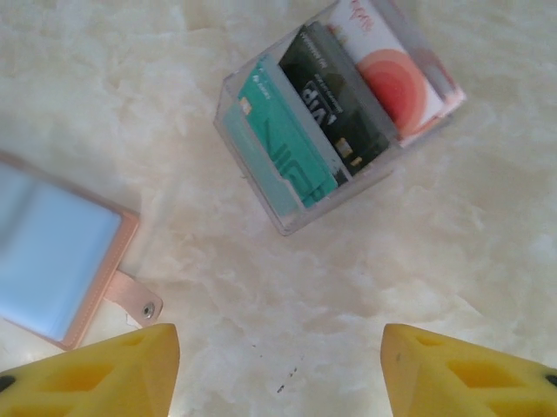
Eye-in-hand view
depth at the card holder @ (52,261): 24.1 cm.
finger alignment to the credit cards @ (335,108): Right by 3.5 cm, then up by 3.9 cm.
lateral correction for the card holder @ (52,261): Left.
